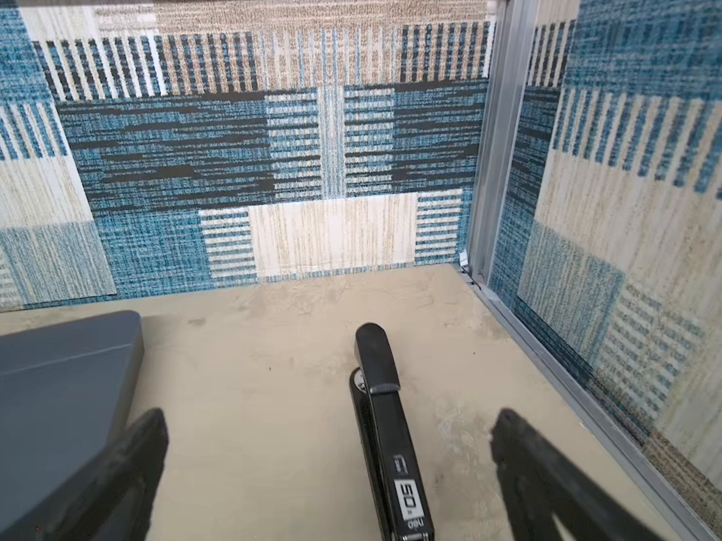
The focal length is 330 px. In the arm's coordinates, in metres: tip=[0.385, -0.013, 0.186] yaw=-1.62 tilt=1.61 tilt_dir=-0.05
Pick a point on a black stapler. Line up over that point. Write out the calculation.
Black stapler: at (377, 399)
Where the gripper would land: below the picture
Error right in the picture ≈ 0.032 m
Error up in the picture ≈ 0.120 m
Picture right, in the arm's axes = (cos(yaw), sin(yaw)) = (cos(-1.62), sin(-1.62)) = (-0.049, -0.999)
Picture up, in the arm's axes = (-sin(yaw), cos(yaw)) = (0.999, -0.049)
Move = error right · picture right + error up · picture up = 0.032 · (-0.049, -0.999) + 0.120 · (0.999, -0.049) = (0.118, -0.038) m
Goal = tip + move = (0.385, -0.013) + (0.118, -0.038) = (0.503, -0.051) m
Length of the move = √(0.118² + (-0.038)²) = 0.124 m
Lined up before moving (within 0.02 m)? 0.124 ≥ 0.02, so no
